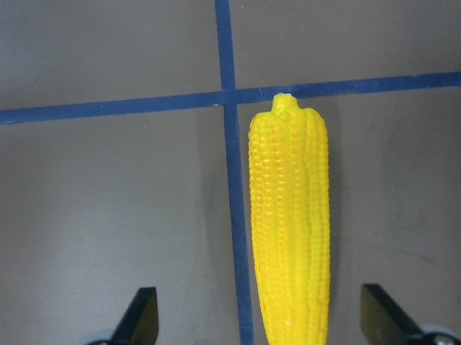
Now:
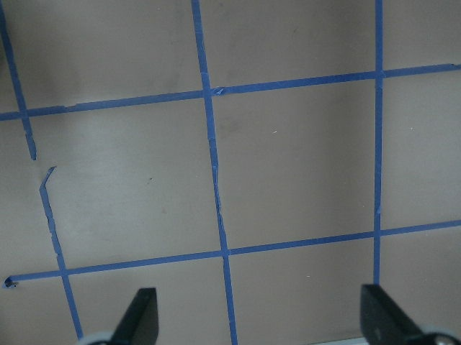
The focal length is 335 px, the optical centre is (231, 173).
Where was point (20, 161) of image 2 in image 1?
out of view
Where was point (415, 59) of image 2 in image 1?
out of view
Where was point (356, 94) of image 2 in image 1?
out of view
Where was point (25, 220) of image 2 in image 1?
out of view
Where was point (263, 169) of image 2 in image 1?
out of view
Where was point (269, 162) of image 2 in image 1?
out of view
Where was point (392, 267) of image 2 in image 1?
out of view
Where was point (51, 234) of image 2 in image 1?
out of view
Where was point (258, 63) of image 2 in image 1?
out of view
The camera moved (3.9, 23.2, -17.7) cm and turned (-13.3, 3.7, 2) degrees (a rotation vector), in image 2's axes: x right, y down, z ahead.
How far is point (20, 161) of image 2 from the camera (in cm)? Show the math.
Same point in image 1: out of view, so can't triangulate
Depth ≈ 45.9 cm
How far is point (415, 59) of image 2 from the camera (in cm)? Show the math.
Same point in image 1: out of view, so can't triangulate
Depth ≈ 45.8 cm
